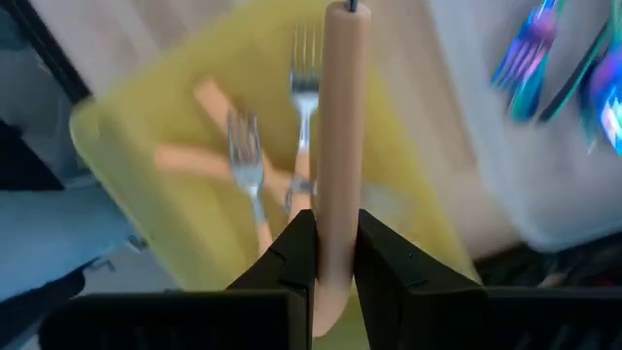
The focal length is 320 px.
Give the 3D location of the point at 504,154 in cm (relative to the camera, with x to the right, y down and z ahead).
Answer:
(14.9, -1.4, 24.1)

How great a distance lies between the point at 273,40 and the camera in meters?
0.231

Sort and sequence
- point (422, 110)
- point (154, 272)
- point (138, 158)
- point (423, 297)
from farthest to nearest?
point (154, 272) → point (138, 158) → point (422, 110) → point (423, 297)

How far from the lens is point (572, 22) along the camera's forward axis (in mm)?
211

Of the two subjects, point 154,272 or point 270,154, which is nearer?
point 270,154

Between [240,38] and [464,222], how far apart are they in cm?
22.8

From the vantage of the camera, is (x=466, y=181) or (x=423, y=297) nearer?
(x=423, y=297)

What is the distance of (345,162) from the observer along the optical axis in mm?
85

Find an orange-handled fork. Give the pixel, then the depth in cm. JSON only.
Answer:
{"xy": [337, 146], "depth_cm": 8.4}

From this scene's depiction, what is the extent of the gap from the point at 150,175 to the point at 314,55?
16.8 cm

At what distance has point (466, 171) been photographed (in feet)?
0.818

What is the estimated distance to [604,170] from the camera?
0.234 metres

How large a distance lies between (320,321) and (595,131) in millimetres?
251

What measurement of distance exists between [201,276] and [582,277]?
0.306m

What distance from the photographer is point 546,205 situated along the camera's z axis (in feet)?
0.808

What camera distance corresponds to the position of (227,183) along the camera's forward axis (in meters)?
0.265

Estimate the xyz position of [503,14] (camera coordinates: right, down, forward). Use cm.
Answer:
(13.4, -10.9, 21.6)

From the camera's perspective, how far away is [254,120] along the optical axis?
24.8cm
